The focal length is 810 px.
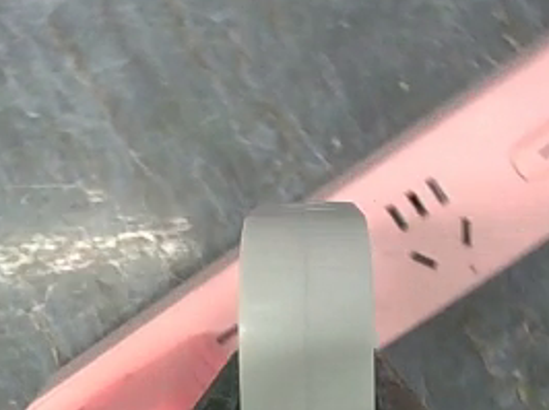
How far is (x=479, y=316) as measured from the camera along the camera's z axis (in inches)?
9.85

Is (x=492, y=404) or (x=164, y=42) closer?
(x=164, y=42)

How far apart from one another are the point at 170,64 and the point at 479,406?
0.474ft

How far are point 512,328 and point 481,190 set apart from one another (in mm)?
60

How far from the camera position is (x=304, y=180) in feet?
0.796

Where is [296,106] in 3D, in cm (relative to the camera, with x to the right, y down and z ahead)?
(0.7, -2.8, 23.8)

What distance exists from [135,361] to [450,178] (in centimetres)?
9.9

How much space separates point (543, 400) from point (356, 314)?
0.180 m

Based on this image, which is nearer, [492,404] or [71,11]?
[71,11]

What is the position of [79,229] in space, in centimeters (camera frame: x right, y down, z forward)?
(-5.8, 0.8, 24.6)

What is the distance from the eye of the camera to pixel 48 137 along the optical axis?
0.790ft

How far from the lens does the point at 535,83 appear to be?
0.209 meters

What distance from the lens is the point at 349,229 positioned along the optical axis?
107 mm

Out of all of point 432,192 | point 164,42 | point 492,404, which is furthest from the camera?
point 492,404

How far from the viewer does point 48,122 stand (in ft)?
0.787

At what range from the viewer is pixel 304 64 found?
236 millimetres

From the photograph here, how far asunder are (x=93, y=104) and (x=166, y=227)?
0.041 metres

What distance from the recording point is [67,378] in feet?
0.743

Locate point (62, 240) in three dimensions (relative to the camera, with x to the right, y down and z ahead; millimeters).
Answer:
(-63, 11, 246)

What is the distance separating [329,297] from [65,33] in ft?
0.526

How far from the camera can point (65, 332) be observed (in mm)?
252

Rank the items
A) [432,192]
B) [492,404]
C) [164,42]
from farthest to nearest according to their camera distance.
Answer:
[492,404] → [164,42] → [432,192]
